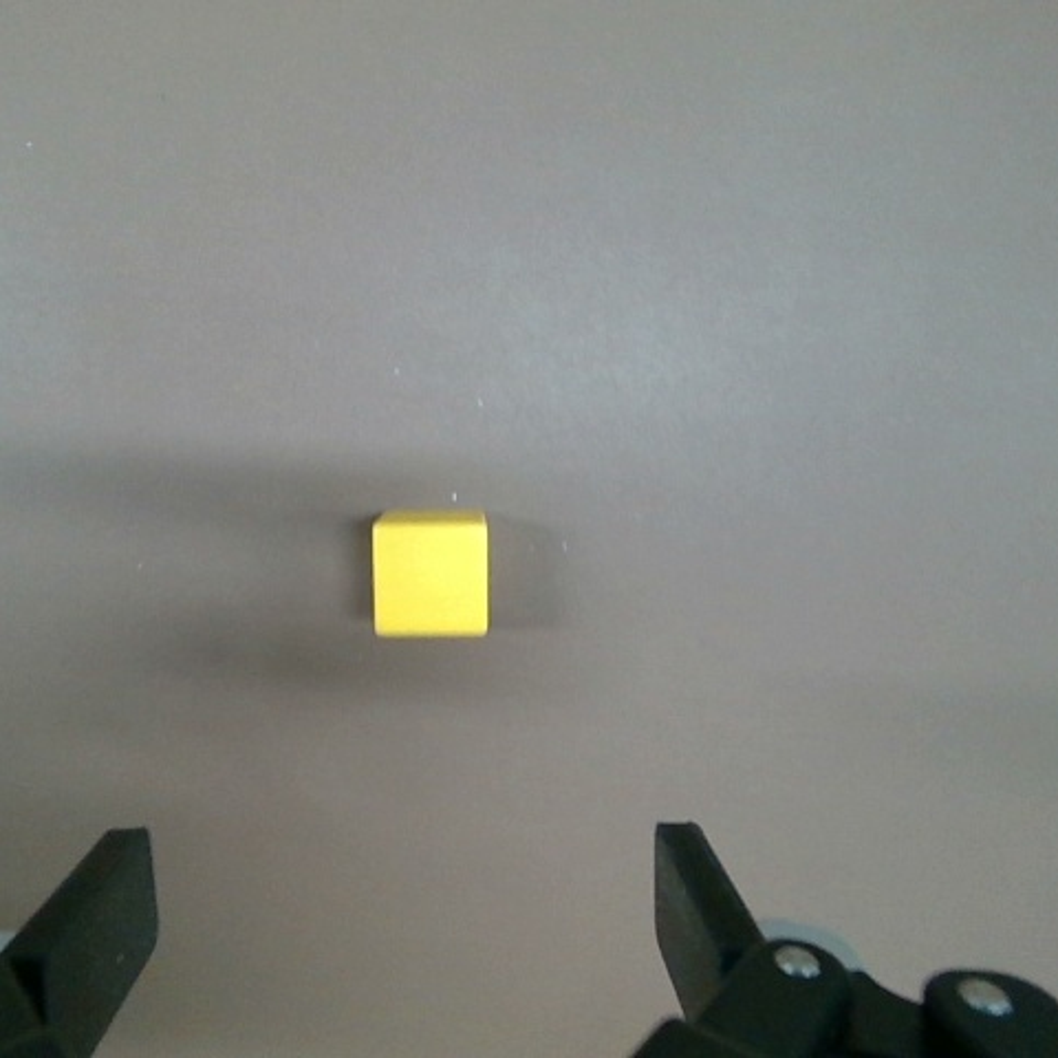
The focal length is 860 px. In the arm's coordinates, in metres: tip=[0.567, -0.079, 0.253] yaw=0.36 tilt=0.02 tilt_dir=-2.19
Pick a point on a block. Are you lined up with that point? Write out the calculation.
Block: pixel (428, 552)
Where the gripper would land: (440, 606)
Offset right in the image: about -0.005 m
Offset up in the image: about 0.024 m
Image right, in the arm's axes = (cos(yaw), sin(yaw)) = (cos(0.36), sin(0.36)) = (0.936, 0.352)
Image up, in the arm's axes = (-sin(yaw), cos(yaw)) = (-0.352, 0.936)
Move = offset right * image right + offset up * image up = -0.005 * (0.936, 0.352) + 0.024 * (-0.352, 0.936) = (-0.013, 0.021) m
New position = tip + move = (0.567, -0.079) + (-0.013, 0.021) = (0.554, -0.058) m
Length of the move = sqrt((-0.013)^2 + 0.021^2) = 0.025 m
Lined up (within 0.02 m)? 0.025 >= 0.02, so no
